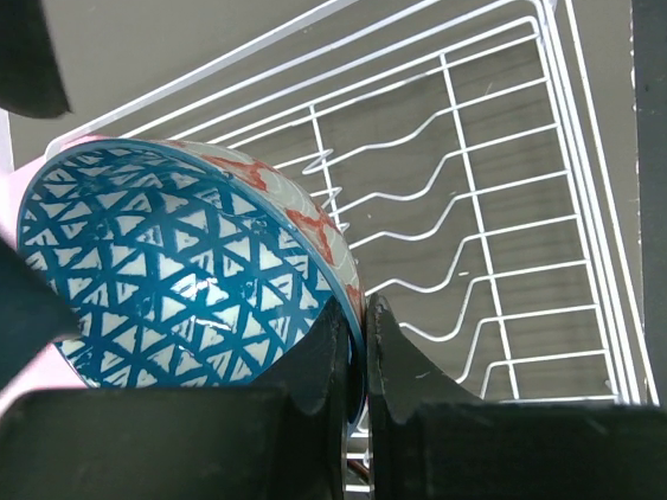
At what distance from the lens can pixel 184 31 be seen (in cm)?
46.0

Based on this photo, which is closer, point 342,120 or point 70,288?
point 70,288

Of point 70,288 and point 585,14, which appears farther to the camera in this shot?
point 585,14

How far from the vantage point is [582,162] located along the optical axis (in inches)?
11.87

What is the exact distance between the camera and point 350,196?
386mm

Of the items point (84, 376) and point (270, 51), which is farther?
point (270, 51)

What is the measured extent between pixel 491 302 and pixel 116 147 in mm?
288

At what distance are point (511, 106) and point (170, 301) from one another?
0.262 metres

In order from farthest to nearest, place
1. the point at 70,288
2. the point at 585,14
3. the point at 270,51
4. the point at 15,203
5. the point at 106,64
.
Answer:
the point at 15,203 → the point at 106,64 → the point at 270,51 → the point at 585,14 → the point at 70,288

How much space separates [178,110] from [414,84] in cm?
24.8

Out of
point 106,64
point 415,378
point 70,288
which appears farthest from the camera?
point 106,64

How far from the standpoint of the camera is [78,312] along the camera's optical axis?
168mm

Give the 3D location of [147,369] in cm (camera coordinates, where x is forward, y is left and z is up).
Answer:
(18.0, 7.1, -4.6)

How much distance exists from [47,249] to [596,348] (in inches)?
12.69

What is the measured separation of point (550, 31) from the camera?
30.5 cm

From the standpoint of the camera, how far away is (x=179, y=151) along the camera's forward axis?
0.380 ft

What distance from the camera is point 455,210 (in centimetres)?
34.5

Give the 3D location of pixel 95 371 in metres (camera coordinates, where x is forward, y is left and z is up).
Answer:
(0.171, 0.086, -0.044)

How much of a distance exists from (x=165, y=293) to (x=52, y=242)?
1.78 inches

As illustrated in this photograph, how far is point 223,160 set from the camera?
4.66 inches

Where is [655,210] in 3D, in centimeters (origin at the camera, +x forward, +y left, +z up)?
(28.9, -21.0, 2.6)

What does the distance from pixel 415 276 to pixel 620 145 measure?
16.9 centimetres

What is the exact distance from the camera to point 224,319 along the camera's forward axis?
19.0 centimetres
